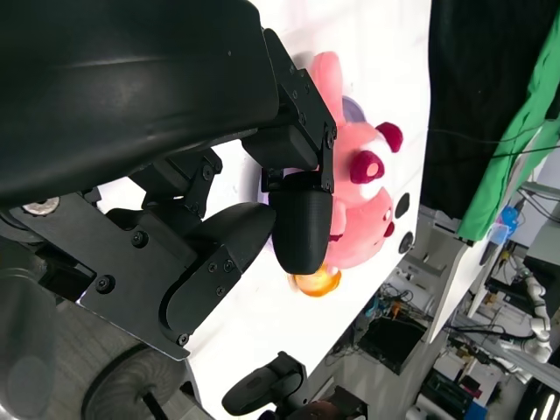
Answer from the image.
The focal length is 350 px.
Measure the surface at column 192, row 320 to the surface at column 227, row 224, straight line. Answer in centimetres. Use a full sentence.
The 3D distance between the surface at column 192, row 320 and the surface at column 227, row 224 comes to 3.3 cm.
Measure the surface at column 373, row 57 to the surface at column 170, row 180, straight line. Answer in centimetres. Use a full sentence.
The 3D distance between the surface at column 373, row 57 and the surface at column 170, row 180 comes to 40.3 cm.
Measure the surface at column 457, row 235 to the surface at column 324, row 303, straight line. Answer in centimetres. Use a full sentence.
The 3D distance between the surface at column 457, row 235 and the surface at column 324, row 303 comes to 62.0 cm.
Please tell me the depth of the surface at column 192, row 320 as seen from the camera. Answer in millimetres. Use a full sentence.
The camera sees the surface at column 192, row 320 at a depth of 98 mm.
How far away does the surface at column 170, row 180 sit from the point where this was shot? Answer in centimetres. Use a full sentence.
The surface at column 170, row 180 has a depth from the camera of 11.4 cm.
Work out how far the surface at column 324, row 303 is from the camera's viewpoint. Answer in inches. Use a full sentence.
Along the camera's viewing axis, the surface at column 324, row 303 is 24.2 in out.
